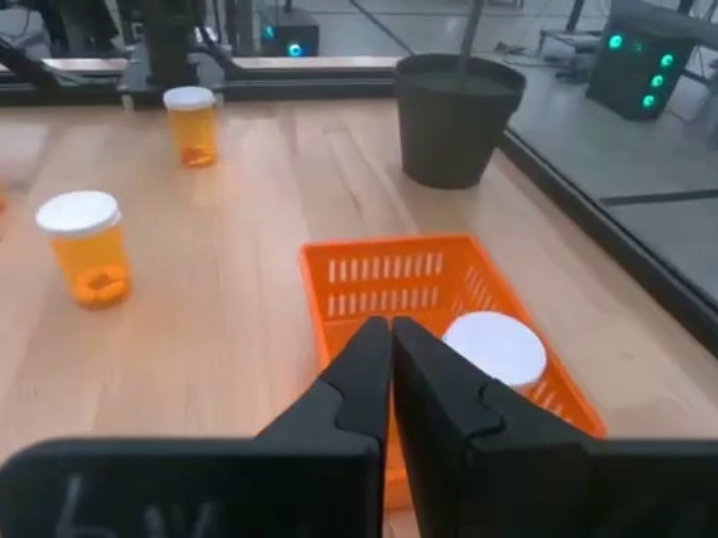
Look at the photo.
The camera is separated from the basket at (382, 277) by 0.31 m.
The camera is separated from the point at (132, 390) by 0.27 m.
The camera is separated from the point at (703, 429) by 0.28 m.
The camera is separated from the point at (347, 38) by 3.54 m.
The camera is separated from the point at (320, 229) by 0.40 m.
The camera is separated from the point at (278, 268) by 0.36 m.
